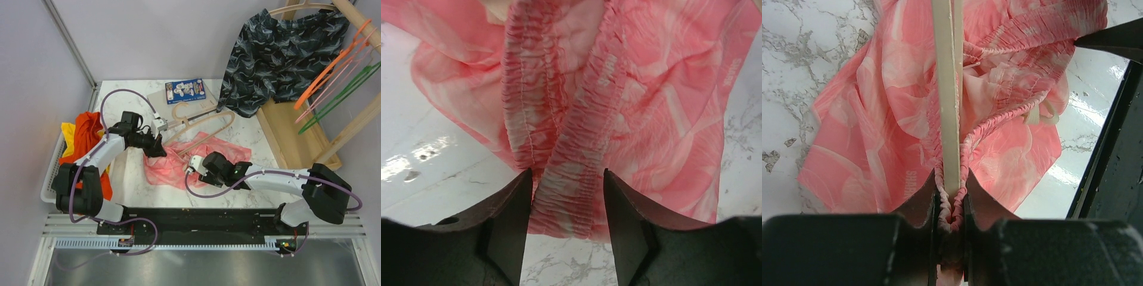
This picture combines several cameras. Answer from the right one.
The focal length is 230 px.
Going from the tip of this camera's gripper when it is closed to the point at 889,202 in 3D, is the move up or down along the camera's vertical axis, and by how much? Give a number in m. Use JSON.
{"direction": "down", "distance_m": 0.032}

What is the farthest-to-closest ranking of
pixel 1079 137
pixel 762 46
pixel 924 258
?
1. pixel 1079 137
2. pixel 762 46
3. pixel 924 258

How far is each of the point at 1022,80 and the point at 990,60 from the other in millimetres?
37

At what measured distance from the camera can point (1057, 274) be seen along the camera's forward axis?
0.030m

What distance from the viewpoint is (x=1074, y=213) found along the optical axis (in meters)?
0.299

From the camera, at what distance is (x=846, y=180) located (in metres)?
0.202

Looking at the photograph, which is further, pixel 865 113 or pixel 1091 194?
pixel 1091 194

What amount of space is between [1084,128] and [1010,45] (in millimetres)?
156

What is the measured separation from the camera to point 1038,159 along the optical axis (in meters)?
0.240

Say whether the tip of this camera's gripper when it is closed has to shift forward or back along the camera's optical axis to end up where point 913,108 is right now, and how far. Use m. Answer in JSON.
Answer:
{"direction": "forward", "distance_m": 0.055}

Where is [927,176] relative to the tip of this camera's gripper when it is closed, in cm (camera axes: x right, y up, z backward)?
(-2.3, -0.9, -4.7)

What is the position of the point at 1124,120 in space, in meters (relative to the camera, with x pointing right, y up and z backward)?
(0.236, 0.033, -0.323)

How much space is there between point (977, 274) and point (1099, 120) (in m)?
0.314

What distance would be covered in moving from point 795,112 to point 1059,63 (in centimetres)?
25.0

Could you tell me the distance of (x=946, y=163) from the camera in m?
0.100

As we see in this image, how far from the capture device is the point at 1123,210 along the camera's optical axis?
1.046 ft

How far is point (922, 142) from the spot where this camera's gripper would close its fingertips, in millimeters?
60

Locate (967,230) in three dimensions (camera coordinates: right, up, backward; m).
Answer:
(0.004, -0.030, -0.081)

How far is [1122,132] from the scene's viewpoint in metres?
0.321

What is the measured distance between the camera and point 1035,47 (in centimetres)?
23.4

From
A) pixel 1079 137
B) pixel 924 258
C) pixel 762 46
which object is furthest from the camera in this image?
pixel 1079 137

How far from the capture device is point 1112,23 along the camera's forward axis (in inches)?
12.33

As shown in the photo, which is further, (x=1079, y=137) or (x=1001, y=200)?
(x=1079, y=137)

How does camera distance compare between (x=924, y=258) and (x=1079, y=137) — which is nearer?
(x=924, y=258)

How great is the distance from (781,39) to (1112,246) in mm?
252

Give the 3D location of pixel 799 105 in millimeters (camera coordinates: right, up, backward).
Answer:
(-133, 33, -196)

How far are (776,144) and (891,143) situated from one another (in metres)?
0.093
